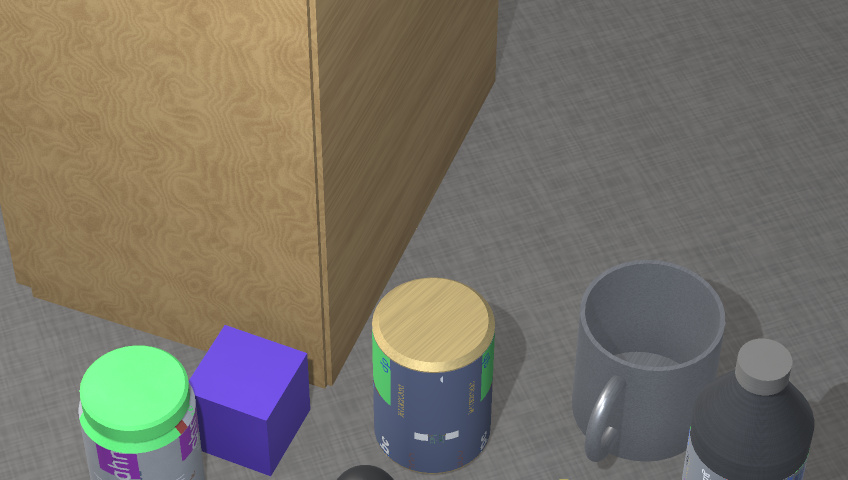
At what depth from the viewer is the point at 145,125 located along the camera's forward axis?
4.161 feet

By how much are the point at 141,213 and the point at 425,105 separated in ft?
0.686

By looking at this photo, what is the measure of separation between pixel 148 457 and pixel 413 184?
299 mm

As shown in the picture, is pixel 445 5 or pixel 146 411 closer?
pixel 146 411

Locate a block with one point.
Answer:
(250, 399)

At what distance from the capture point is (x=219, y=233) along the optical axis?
131.6cm

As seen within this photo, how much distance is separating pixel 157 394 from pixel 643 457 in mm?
315

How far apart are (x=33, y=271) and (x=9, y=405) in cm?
9.5

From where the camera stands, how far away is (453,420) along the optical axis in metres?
1.304

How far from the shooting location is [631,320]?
4.538 feet

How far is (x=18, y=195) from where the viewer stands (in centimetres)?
136.6

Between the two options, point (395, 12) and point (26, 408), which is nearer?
point (395, 12)

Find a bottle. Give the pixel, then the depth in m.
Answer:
(751,421), 1.194 m

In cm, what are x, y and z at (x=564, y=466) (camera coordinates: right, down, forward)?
(8.8, 14.2, 135.1)

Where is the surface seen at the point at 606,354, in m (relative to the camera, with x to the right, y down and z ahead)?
(0.110, 0.069, 1.294)

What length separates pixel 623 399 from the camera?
4.306ft

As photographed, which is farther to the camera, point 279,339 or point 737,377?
point 279,339

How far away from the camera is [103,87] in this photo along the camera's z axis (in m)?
1.258

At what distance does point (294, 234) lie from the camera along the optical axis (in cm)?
128.9
